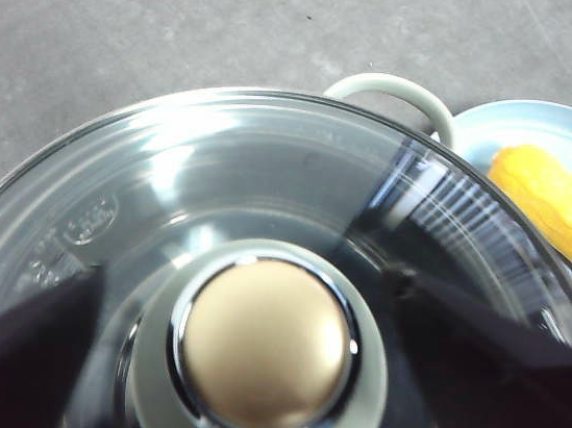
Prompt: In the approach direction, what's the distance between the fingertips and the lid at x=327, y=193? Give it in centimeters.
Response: 8.6 centimeters

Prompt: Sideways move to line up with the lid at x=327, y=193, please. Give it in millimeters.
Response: 37 millimeters to the right

